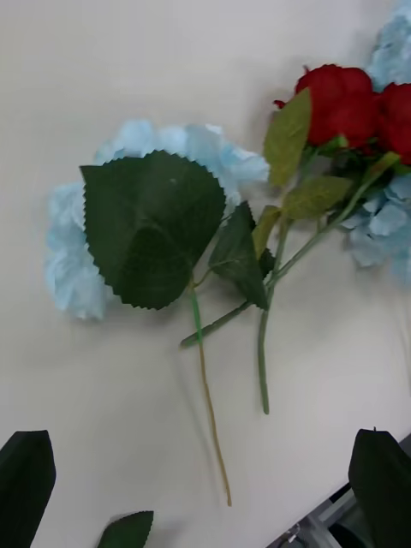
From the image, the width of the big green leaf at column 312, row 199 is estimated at 3.1 centimeters.
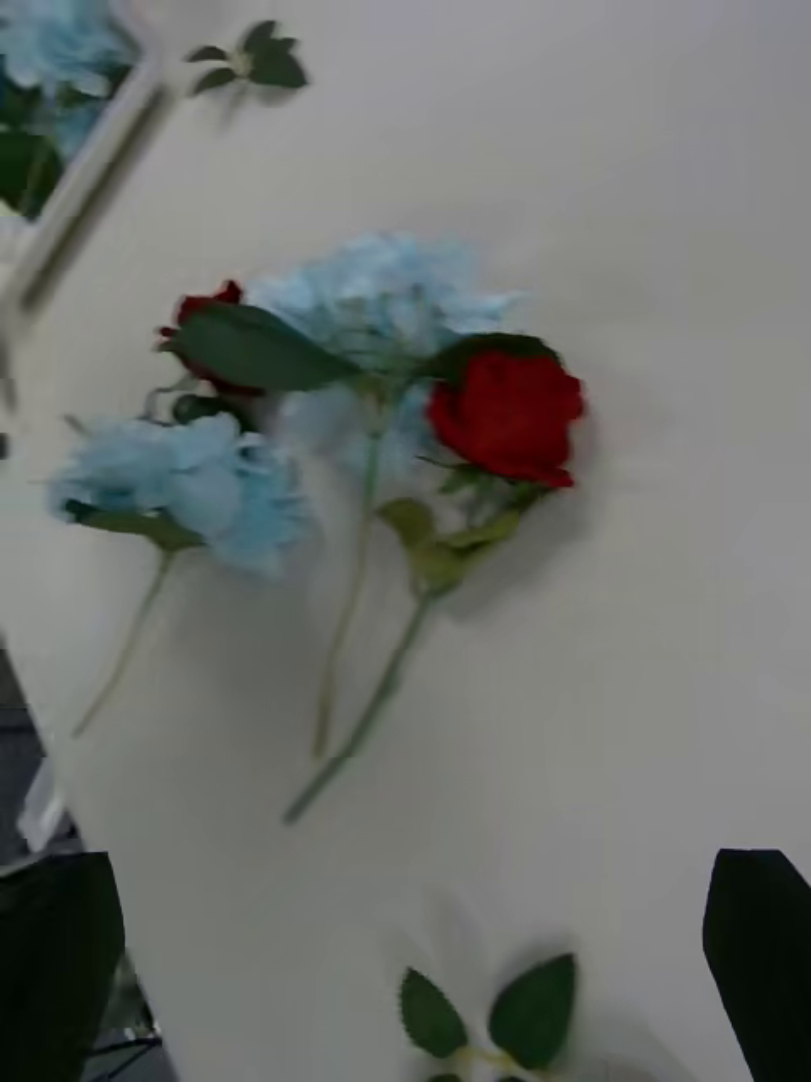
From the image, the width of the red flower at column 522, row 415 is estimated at 7.7 centimeters.
